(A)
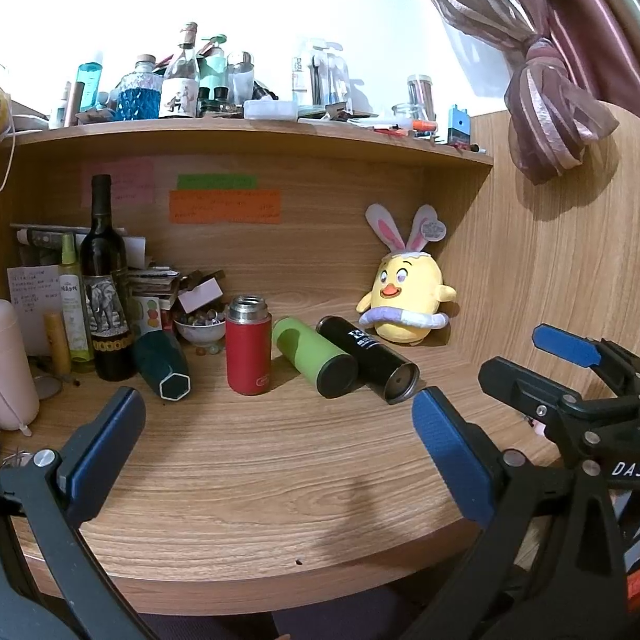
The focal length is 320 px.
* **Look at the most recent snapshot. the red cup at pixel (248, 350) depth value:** 16.1 in
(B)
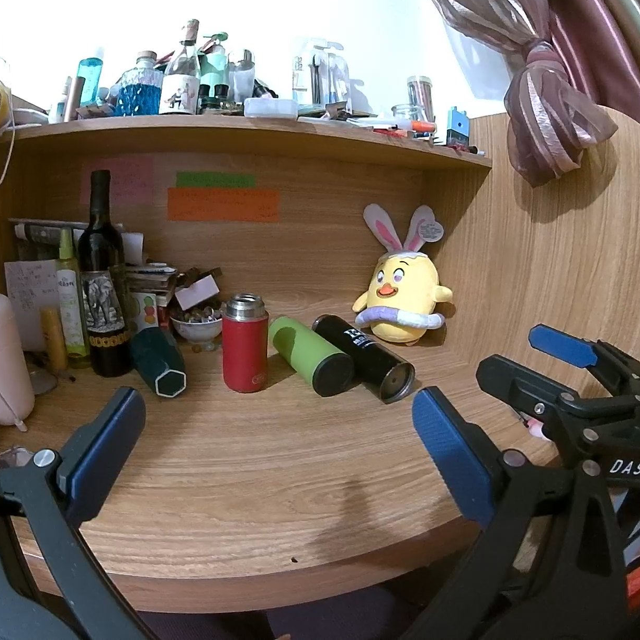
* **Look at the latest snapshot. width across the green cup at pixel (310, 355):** 2.4 in
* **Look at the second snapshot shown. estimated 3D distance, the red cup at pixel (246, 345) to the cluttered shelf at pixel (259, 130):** 10.8 in
